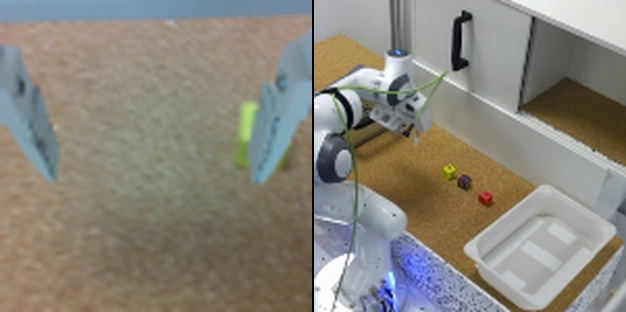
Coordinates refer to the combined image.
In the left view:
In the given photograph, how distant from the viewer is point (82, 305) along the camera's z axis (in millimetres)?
279

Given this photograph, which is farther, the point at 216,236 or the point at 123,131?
the point at 123,131

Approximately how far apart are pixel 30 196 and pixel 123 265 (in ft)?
0.287

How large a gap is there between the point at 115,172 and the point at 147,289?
0.091 metres

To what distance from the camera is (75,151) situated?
33.6 cm

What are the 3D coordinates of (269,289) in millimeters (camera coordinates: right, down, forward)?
(75, 88, 282)

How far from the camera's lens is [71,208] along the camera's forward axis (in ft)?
1.022

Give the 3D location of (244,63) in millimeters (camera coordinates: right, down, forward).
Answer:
(80, -84, 383)

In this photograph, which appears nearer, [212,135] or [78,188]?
[78,188]

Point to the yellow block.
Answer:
(248, 135)

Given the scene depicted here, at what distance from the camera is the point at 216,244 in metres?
0.297

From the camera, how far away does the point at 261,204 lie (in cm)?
31.2

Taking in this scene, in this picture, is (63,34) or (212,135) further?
(63,34)

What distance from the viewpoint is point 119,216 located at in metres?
0.308

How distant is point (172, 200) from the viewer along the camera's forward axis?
31.4cm

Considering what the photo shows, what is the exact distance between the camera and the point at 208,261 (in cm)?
29.1

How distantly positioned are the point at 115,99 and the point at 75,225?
0.116 metres

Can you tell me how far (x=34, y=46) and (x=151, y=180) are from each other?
17.5 centimetres
